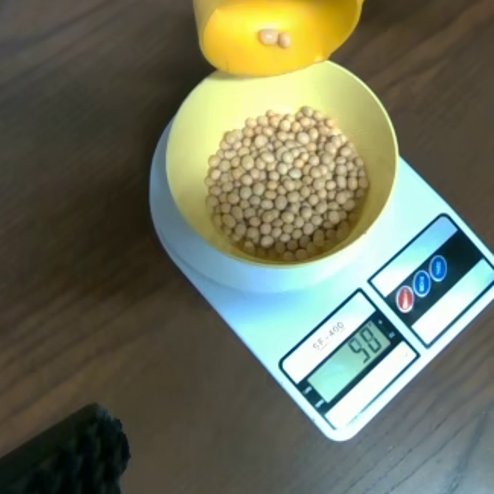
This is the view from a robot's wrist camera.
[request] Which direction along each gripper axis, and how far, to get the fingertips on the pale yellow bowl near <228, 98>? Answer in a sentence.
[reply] The arm brings its fingertips to the pale yellow bowl near <228, 98> by translating the gripper 5.0 cm to the left, 3.1 cm up and 21.8 cm forward.
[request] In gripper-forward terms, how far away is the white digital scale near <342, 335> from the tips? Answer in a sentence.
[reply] The forward distance from the fingertips along the approach axis to the white digital scale near <342, 335> is 17.4 cm.
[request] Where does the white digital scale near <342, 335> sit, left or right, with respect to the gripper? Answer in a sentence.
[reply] Aligning the TCP with the white digital scale near <342, 335> requires a shift to the right.
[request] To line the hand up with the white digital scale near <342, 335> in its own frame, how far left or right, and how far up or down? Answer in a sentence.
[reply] The alignment correction needed for the white digital scale near <342, 335> in the tool frame is 1.5 cm to the right and 10.0 cm down.
